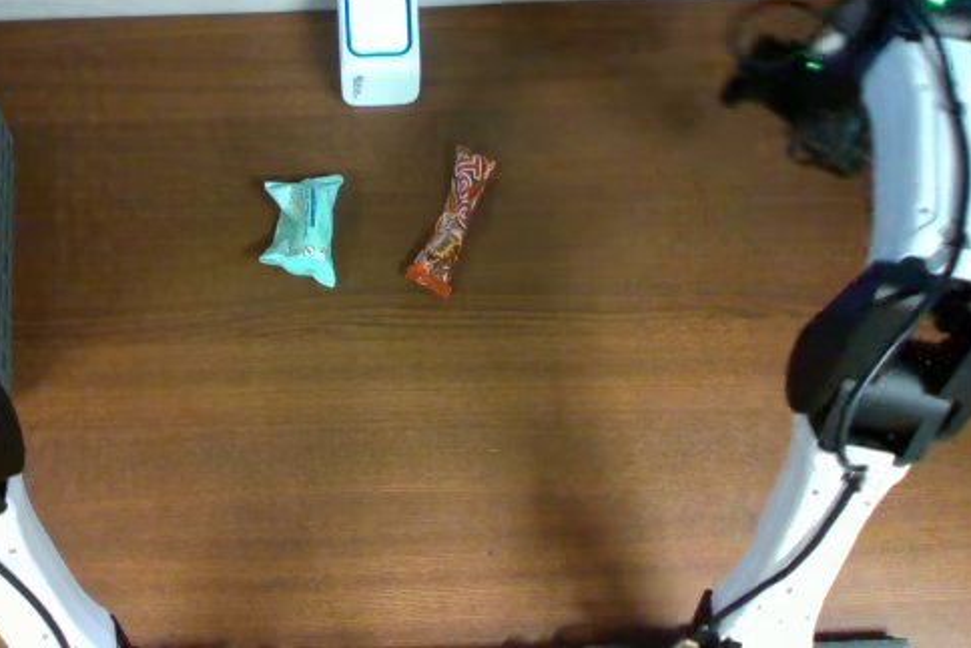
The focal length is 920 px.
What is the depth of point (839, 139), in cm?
79.1
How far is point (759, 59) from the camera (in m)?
0.818
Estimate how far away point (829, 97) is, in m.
0.739
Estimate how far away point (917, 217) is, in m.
0.543
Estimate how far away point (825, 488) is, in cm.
60.0
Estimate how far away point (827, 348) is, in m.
0.573
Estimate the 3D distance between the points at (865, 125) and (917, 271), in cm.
32.7
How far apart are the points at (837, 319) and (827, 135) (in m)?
0.290
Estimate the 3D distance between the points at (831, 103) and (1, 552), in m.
0.708
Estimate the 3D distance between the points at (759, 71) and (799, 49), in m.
0.036
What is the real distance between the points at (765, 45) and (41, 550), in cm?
72.6
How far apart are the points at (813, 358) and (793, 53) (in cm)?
33.4
